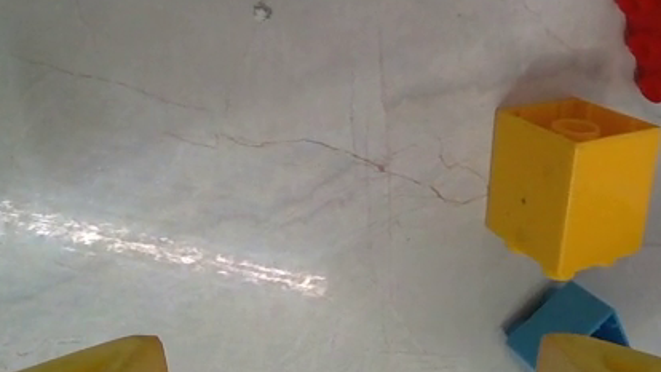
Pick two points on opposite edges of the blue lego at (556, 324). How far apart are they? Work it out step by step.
True size ≈ 3.5 cm
Edges: (507, 337), (614, 310)
Apparent size = √((614 − 507)² + (337 − 310)²) = 110 px
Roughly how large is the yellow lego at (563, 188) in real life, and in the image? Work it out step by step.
True size ≈ 4.3 cm
Edges: (490, 176), (647, 203)
Apparent size = √((647 − 490)² + (203 − 176)²) = 159 px
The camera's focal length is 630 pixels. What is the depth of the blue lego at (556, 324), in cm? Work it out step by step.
Distance = focal length × true size ÷ apparent size = 630 × 3.5 ÷ 110 = 20.0 cm
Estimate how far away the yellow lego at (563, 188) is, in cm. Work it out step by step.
Distance = focal length × true size ÷ apparent size = 630 × 4.3 ÷ 159 = 17.0 cm
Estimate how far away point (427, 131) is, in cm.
17.3
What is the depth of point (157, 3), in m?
0.13
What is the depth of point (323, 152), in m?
0.16
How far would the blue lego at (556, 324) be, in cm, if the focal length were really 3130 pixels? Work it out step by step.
Distance = focal length × true size ÷ apparent size = 3130 × 3.5 ÷ 110 = 99.6 cm
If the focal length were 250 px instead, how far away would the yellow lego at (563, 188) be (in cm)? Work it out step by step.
Distance = focal length × true size ÷ apparent size = 250 × 4.3 ÷ 159 = 6.8 cm
